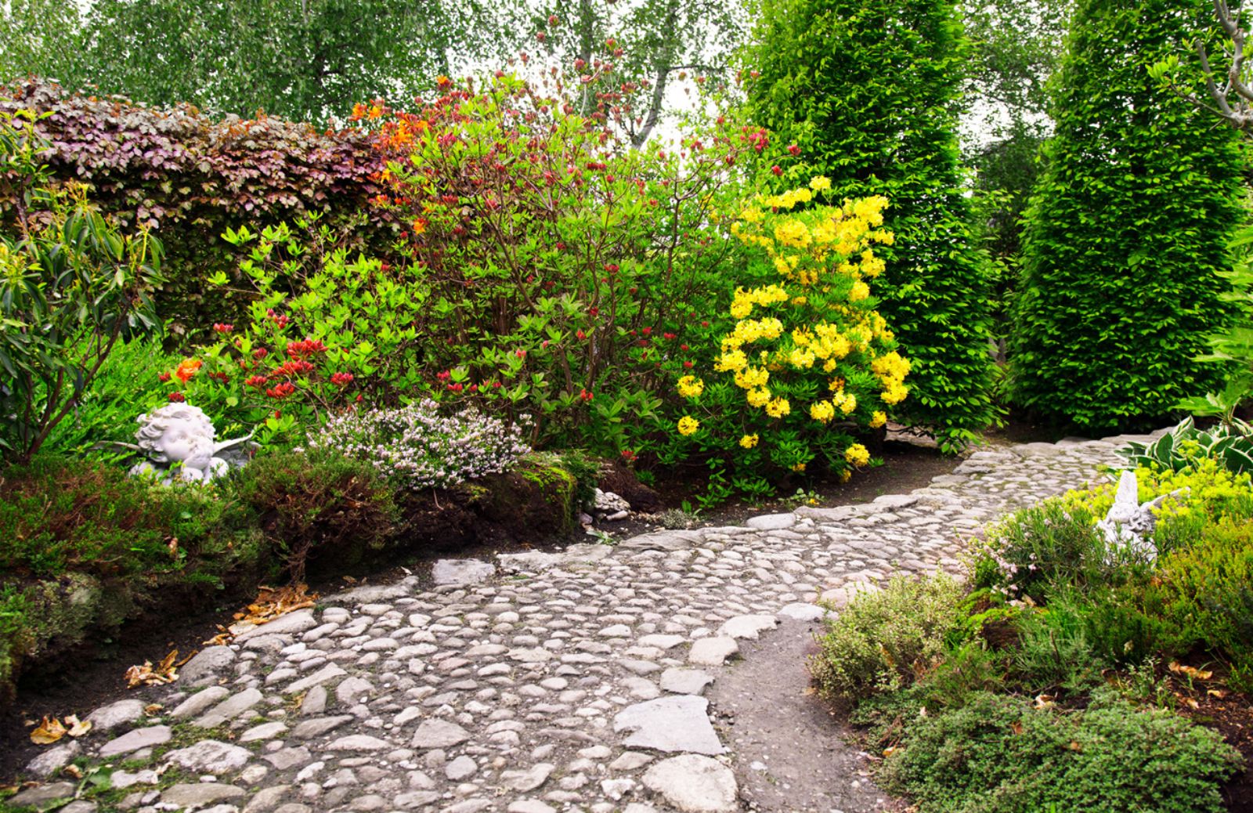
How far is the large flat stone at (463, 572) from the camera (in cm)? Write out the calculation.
Edge pixels: (431, 572), (495, 571)
True size ≈ 33.1 cm
Size in the image = √((495 − 431)² + (572 − 571)²) = 64 px
Focal length ≈ 790 px
Distance from the camera = focal length × true size ÷ size in the image = 790 × 33.1 ÷ 64 = 408.6 cm
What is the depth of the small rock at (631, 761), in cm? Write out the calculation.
Edge pixels: (612, 760), (652, 760)
True size ≈ 12.2 cm
Size in the image = 652 − 612 = 40 px
Distance from the camera = focal length × true size ÷ size in the image = 790 × 12.2 ÷ 40 = 240.9 cm
